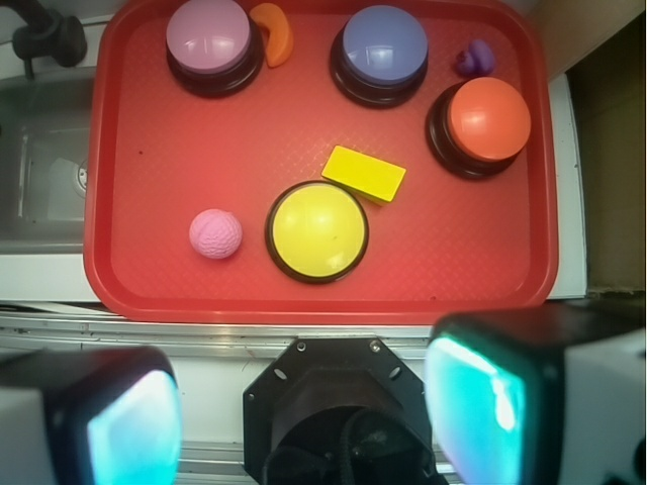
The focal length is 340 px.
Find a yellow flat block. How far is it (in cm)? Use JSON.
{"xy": [364, 172], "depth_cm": 28.2}
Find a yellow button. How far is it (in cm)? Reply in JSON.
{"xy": [315, 230], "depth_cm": 25.5}
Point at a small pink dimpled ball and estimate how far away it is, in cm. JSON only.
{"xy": [214, 232], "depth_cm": 25.6}
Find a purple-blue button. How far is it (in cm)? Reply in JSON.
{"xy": [383, 52], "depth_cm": 26.8}
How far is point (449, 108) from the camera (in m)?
0.271
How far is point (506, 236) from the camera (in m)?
0.298
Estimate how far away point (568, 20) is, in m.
0.252
